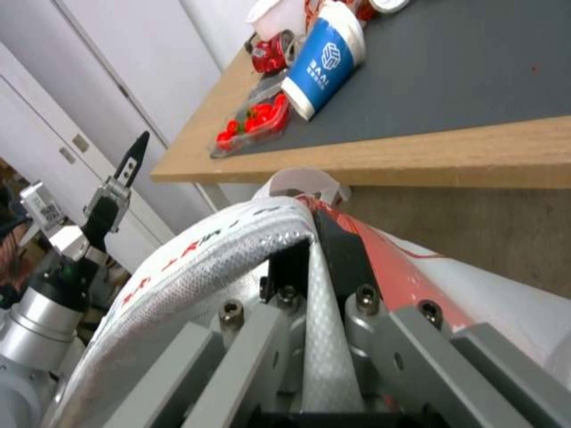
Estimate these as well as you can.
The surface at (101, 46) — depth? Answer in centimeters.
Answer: Looks like 109.4 cm.
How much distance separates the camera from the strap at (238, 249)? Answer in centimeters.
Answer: About 11.2 cm.
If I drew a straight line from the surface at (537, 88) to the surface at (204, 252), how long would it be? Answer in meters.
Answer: The distance is about 0.286 m.
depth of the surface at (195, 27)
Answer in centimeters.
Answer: It's 138.2 cm away.
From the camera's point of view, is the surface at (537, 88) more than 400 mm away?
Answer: no
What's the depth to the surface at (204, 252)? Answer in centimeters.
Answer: I'd estimate 11.4 cm.
